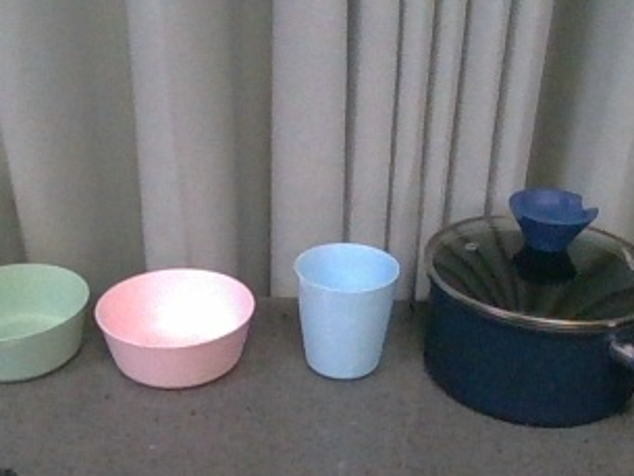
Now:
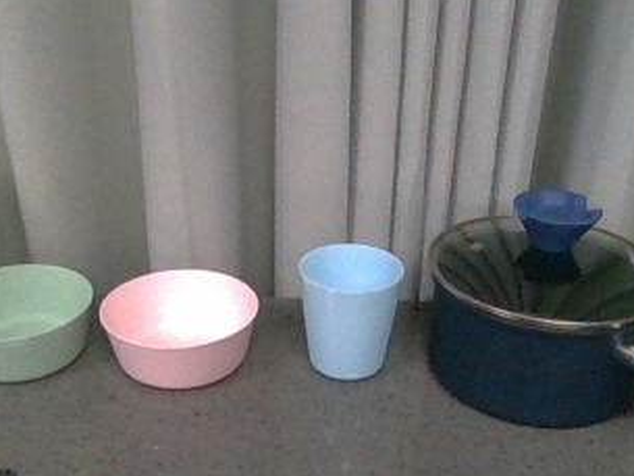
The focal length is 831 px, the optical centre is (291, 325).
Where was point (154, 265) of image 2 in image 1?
[151, 264]
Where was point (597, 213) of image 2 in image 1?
[593, 212]
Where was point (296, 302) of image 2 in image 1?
[292, 301]
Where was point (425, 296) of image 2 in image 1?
[421, 295]
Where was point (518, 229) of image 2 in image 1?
[514, 229]
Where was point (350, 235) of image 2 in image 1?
[346, 235]
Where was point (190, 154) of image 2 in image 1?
[186, 154]
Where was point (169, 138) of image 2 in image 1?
[165, 137]
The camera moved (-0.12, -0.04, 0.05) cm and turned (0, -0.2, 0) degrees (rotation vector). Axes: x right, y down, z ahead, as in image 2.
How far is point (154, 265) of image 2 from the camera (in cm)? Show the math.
Same point in image 1: (151, 264)
Lens distortion: small
Corrected for the turn = (151, 264) rotated by (0, 0.2, 0) degrees = (154, 264)
Shift in y = 264 - 265 = -1 px, too small to triangulate
Estimated depth ≈ 71.0 cm
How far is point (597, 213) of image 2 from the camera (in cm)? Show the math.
Same point in image 1: (593, 212)
Lens distortion: small
Corrected for the turn = (593, 212) rotated by (0, 0.2, 0) degrees = (596, 212)
Shift in x = 596 - 597 = -1 px, too small to triangulate
Estimated depth ≈ 55.6 cm
